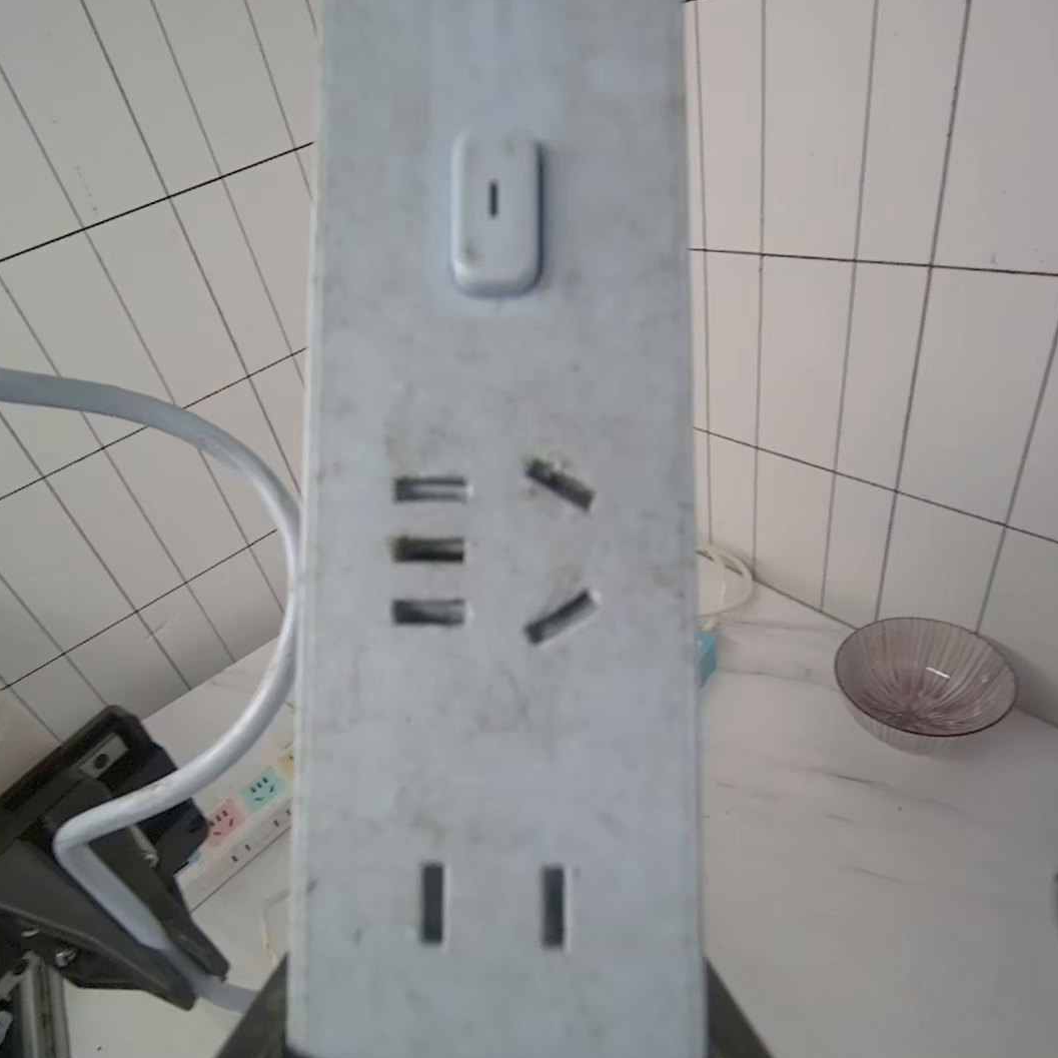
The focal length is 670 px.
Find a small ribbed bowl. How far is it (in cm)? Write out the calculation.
Pixel: (928, 682)
Edges: (890, 618), (961, 742)
Span in the image = √((961 − 890)² + (742 − 618)²) = 143 px
True span ≈ 10.8 cm
Distance from the camera = focal length × true span ÷ span in the image = 670 × 10.8 ÷ 143 = 50.6 cm
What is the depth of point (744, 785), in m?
0.54
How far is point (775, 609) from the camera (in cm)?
67.9
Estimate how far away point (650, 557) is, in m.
0.08
